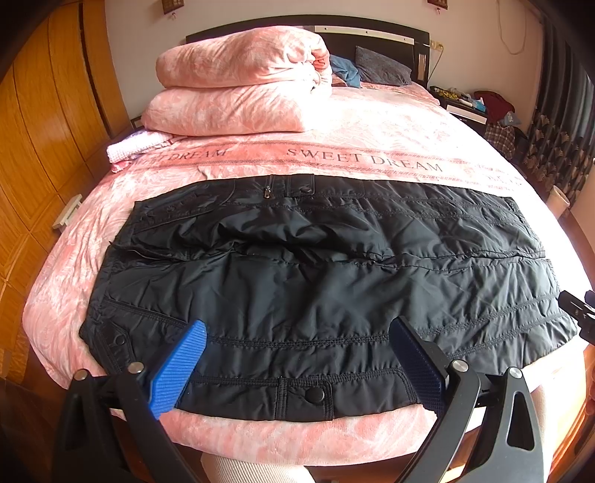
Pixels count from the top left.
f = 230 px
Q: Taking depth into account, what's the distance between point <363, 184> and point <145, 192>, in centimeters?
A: roughly 52.9cm
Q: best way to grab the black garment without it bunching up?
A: Pinch it by an edge or corner, lift gently and keep the fabric spread as you fold it over.
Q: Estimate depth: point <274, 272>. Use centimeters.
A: roughly 30.8cm
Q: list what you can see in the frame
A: A bed with pink bedding, a black quilted-looking garment, a rolled or folded pink quilt, pillows, a dark headboard, a nightstand, dark patterned curtains, wood paneling and gripper jaws.
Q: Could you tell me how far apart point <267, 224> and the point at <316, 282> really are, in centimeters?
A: roughly 10.7cm
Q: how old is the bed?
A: Can't tell the bed's age from a photo.
